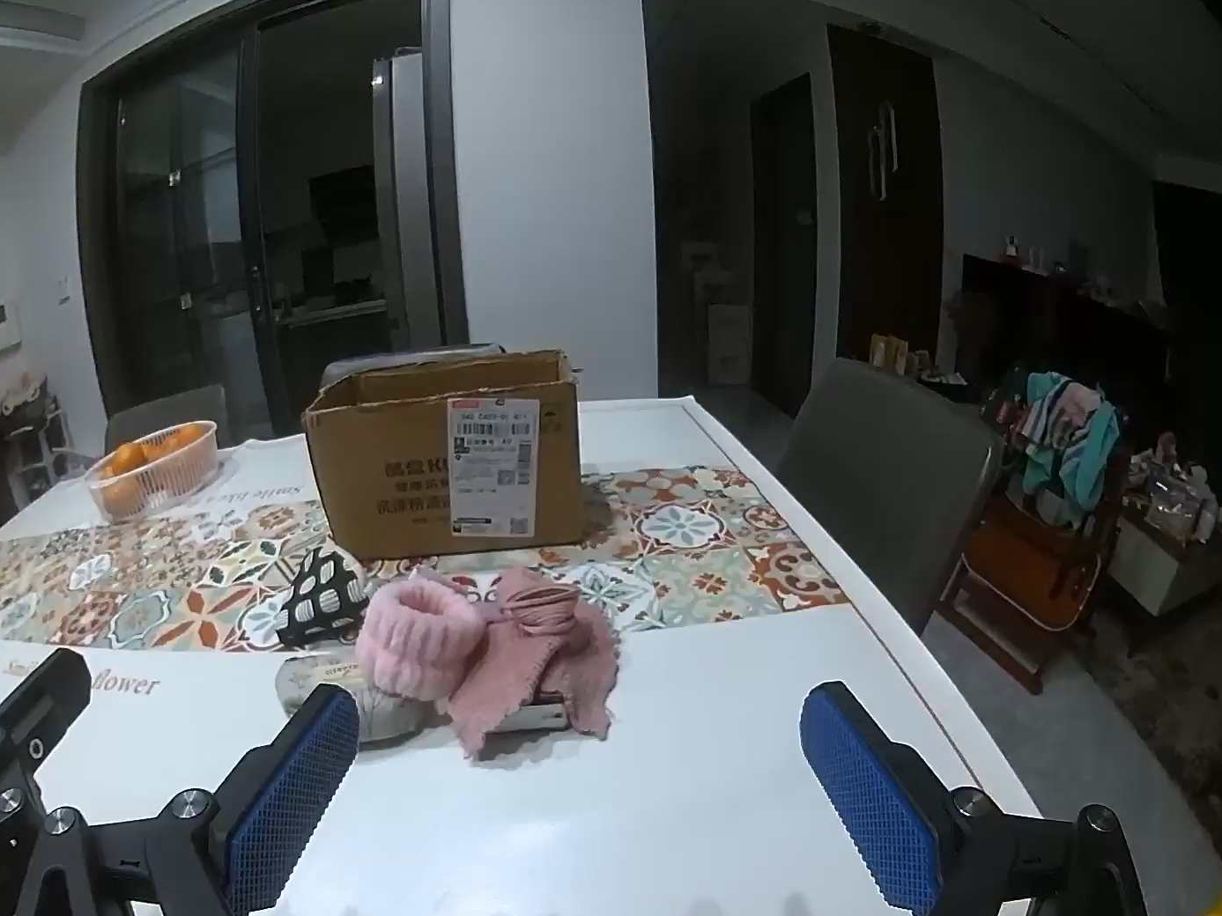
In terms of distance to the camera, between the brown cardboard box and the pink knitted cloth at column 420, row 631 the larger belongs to the brown cardboard box.
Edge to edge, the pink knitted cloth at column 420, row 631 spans 6.6cm.
